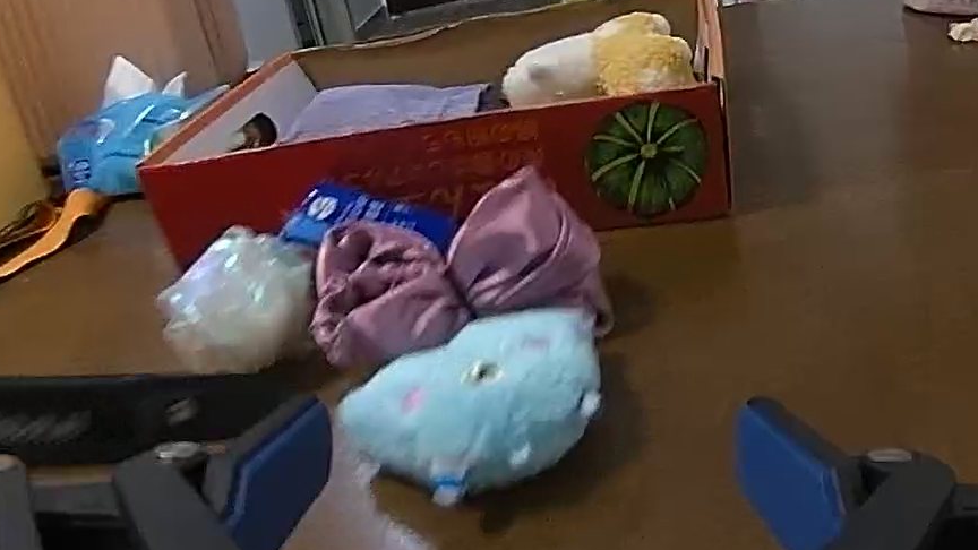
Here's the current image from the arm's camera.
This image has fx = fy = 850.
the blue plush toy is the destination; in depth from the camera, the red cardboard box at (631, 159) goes closer
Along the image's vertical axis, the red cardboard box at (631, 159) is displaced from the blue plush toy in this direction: up.
